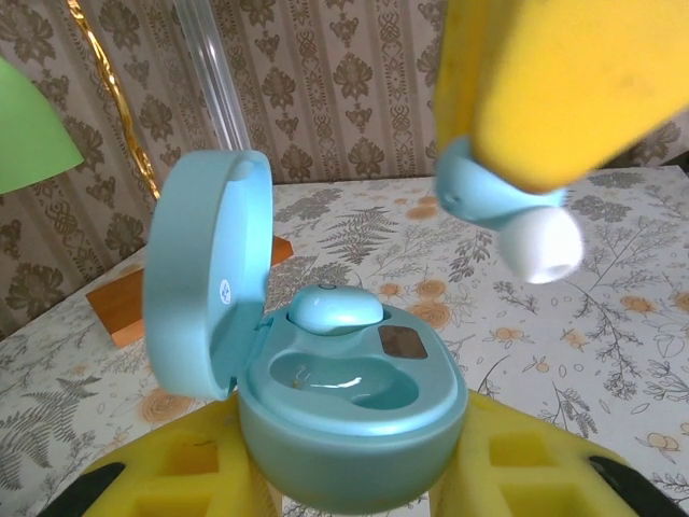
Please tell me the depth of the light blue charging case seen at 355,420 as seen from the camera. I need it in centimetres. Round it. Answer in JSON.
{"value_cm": 6}
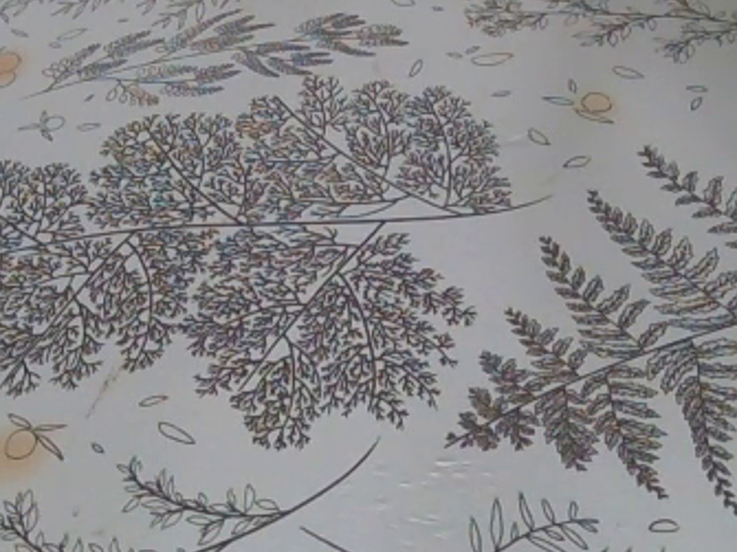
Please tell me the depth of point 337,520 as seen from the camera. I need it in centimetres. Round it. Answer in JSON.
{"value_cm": 17}
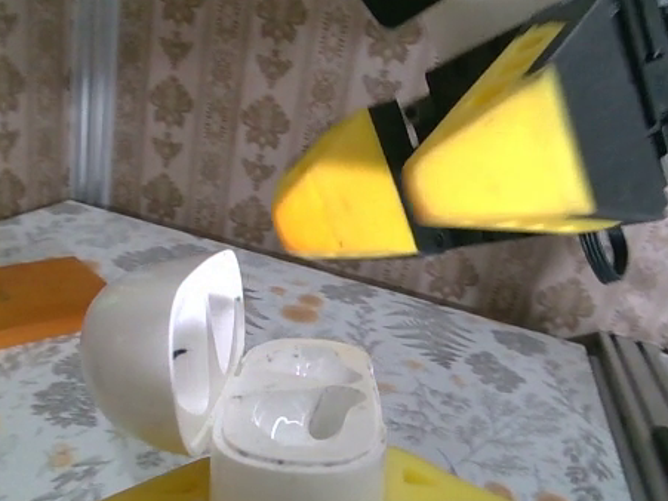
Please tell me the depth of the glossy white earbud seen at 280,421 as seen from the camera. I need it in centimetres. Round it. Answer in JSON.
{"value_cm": 7}
